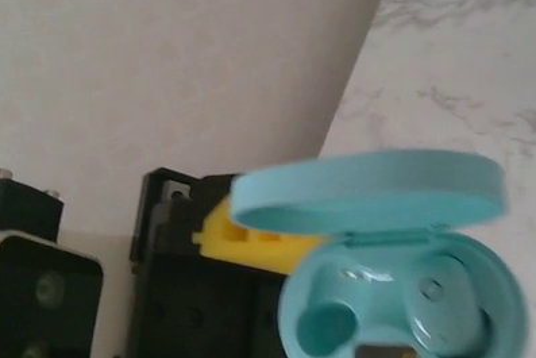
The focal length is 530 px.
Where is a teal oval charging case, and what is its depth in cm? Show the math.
Position in the image: (401, 285)
Edge pixels: (280, 302), (504, 264)
Size in pixels = sqrt((504 - 280)**2 + (302 - 264)**2) = 227 px
Actual size ~ 5.5 cm
Distance from the camera = focal length * actual size / size in pixels = 530 * 5.5 / 227 = 12.8 cm
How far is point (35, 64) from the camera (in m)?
0.59
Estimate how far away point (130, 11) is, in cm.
62.4
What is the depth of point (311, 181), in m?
0.10
